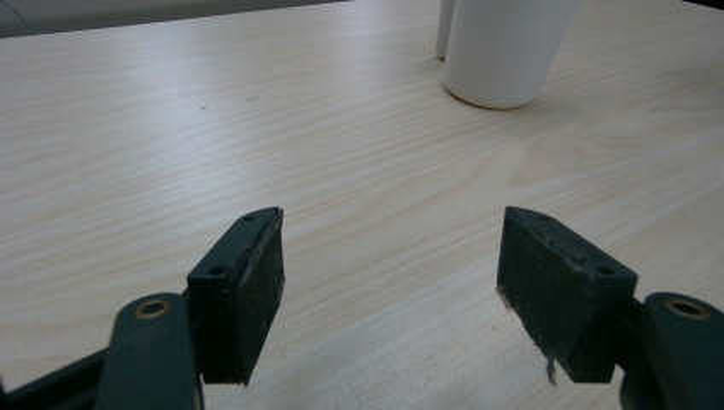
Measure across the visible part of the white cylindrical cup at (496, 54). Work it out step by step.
Actual size: about 6.7 cm
Edges: (448, 54), (554, 54)
Size in pixels = 554 - 448 = 106 px
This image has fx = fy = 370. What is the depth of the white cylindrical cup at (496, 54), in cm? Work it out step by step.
Distance from the camera = focal length * actual size / size in pixels = 370 * 6.7 / 106 = 23.4 cm
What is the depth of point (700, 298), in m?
0.15
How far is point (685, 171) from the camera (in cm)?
21.2
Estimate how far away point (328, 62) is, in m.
0.32
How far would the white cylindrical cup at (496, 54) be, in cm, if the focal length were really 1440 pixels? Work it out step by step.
Distance from the camera = focal length * actual size / size in pixels = 1440 * 6.7 / 106 = 91.0 cm
